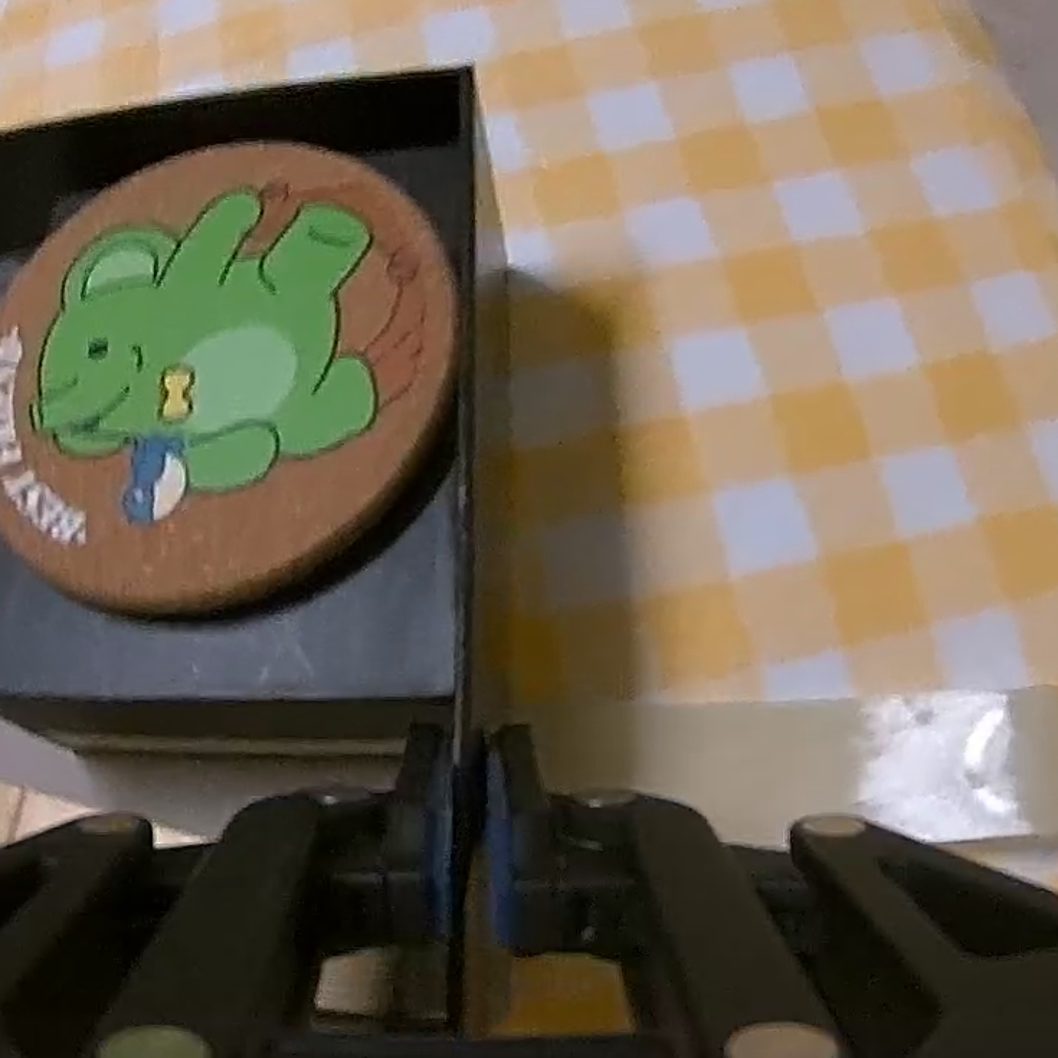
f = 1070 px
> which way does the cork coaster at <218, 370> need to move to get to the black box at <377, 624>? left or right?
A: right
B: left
A: right
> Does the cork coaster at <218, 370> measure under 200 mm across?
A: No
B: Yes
B: Yes
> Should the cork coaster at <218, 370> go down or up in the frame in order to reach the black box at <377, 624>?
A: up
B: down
B: down
